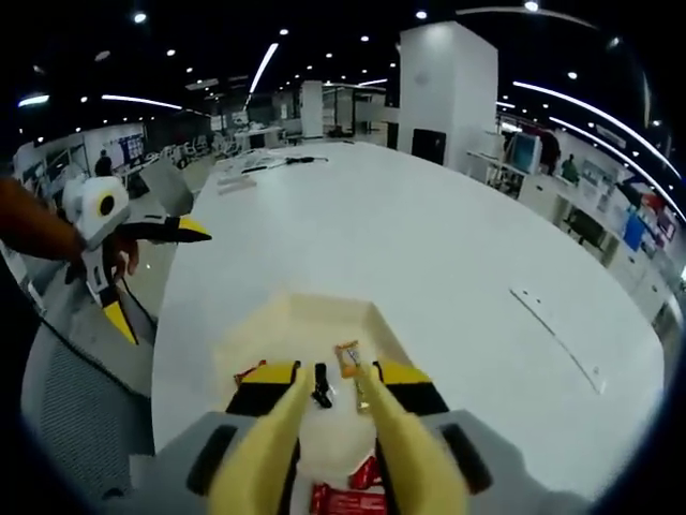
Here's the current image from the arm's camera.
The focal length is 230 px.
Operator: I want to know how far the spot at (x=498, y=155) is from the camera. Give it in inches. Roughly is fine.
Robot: 70 inches
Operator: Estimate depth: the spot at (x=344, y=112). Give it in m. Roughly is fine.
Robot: 5.57 meters
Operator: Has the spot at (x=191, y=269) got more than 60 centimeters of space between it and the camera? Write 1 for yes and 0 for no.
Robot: 0
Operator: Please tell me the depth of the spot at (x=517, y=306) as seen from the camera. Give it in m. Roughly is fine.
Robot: 0.29 meters
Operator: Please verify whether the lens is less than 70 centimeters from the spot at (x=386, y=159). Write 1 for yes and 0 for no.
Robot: 0
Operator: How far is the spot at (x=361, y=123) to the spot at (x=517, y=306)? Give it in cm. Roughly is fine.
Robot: 665 centimeters
